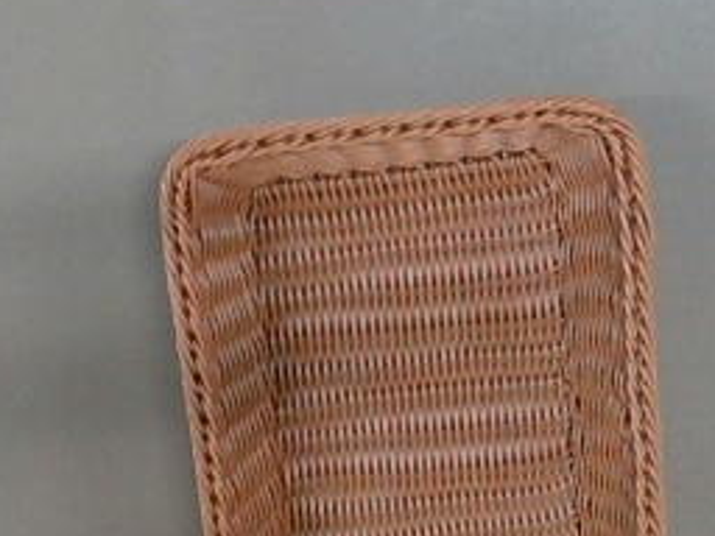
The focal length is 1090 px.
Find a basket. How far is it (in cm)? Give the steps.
Position in the image: (414, 291)
Opposite edges: (195, 444), (654, 399)
Size in pixels = √((654 − 195)² + (444 − 399)²) = 461 px
True size ≈ 24.1 cm
Distance from the camera = focal length × true size ÷ size in pixels = 1090 × 24.1 ÷ 461 = 57.0 cm
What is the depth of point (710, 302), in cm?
60.4
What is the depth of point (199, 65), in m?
0.59
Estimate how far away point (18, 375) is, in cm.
62.9
